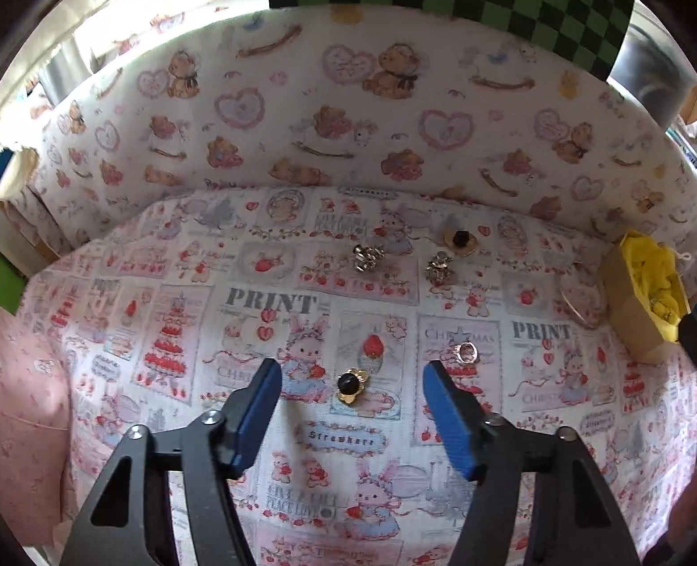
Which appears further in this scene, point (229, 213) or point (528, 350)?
point (229, 213)

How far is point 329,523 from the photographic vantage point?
9.3 cm

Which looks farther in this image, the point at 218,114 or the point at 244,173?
the point at 244,173

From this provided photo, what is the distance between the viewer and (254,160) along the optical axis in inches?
6.99

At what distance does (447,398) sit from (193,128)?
0.721ft

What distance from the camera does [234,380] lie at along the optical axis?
0.13 meters

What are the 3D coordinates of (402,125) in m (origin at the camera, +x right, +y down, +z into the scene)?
(0.033, -0.098, 0.147)

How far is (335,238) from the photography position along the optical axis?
17.3 cm

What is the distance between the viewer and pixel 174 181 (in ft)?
0.64

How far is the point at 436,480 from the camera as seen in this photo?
0.345 feet

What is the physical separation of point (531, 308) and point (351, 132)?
0.16m

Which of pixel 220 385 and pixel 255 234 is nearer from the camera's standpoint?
pixel 220 385

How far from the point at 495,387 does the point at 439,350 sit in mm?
40

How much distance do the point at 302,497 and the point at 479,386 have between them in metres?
0.11

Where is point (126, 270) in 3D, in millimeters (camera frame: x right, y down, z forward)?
(-187, -13, 174)

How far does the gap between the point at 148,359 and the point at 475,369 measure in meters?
0.20

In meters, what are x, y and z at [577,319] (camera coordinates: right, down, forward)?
(0.168, 0.025, 0.147)

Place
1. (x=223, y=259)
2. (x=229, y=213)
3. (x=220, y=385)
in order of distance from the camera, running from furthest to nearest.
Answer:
1. (x=229, y=213)
2. (x=223, y=259)
3. (x=220, y=385)

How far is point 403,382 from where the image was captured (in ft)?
0.43

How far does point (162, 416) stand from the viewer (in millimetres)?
119

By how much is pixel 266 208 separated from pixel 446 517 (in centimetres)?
22.5

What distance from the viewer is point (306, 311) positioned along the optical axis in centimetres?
14.8

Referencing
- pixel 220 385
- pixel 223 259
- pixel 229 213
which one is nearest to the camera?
pixel 220 385
